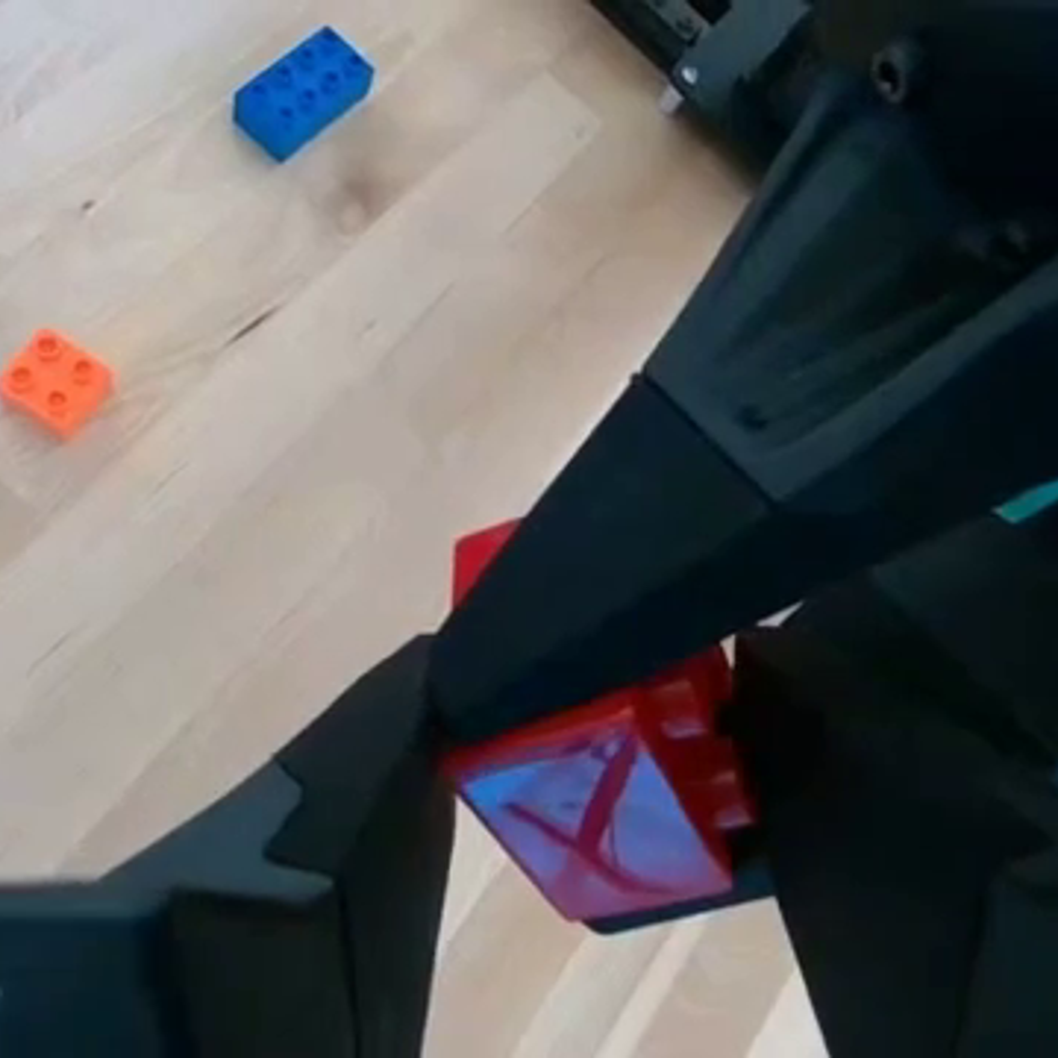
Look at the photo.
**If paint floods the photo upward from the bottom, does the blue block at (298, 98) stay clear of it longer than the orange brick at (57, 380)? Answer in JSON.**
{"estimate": "yes"}

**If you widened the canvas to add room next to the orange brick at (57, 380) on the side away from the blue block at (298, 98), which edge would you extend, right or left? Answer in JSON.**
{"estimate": "left"}

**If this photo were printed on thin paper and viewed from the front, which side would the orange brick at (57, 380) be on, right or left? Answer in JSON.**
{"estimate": "left"}

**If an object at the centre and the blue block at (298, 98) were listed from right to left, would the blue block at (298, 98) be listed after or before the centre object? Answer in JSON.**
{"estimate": "after"}

